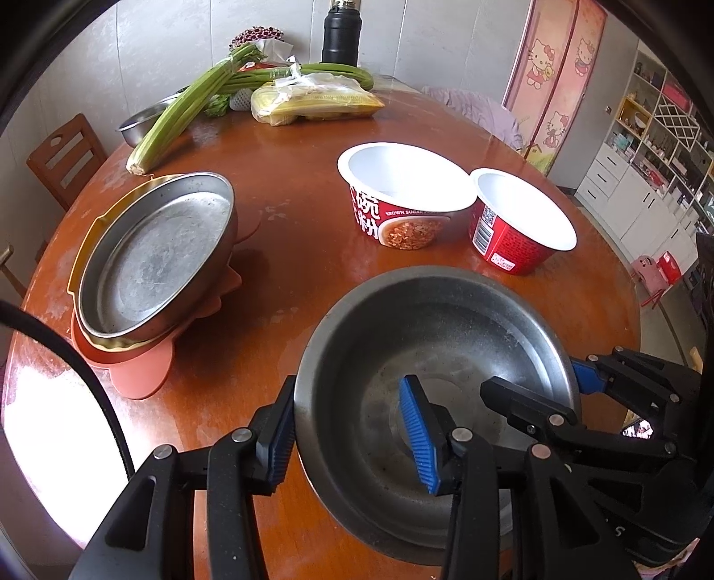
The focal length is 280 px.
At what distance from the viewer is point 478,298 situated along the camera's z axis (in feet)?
0.463

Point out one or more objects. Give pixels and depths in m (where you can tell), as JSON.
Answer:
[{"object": "black flask", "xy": [341, 35]}, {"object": "steel basin", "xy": [138, 125]}, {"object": "bagged yellow pack", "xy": [312, 103], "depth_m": 0.326}, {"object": "large steel bowl", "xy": [446, 321], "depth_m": 0.151}, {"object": "wooden chair", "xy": [67, 156]}, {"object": "shallow steel plate", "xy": [156, 254], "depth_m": 0.156}]

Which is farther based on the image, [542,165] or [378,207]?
[542,165]

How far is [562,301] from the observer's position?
20.2 cm

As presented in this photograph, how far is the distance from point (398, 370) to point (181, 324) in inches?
4.83

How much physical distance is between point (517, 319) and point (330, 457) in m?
0.120

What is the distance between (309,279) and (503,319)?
0.128 meters

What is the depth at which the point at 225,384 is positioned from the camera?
142 mm

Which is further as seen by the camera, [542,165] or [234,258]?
[542,165]

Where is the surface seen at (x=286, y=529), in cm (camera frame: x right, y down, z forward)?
(-3.4, 11.0, 10.3)

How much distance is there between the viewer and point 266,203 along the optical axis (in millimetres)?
232

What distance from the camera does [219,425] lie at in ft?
0.423

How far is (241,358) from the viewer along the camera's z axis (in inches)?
5.97

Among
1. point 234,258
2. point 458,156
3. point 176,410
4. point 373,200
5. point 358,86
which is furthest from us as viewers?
point 358,86

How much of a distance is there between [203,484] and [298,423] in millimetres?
43

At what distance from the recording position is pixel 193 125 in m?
0.373

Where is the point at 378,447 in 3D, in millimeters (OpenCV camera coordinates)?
(12, 70, 129)

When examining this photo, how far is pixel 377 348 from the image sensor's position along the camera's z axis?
14.4 centimetres
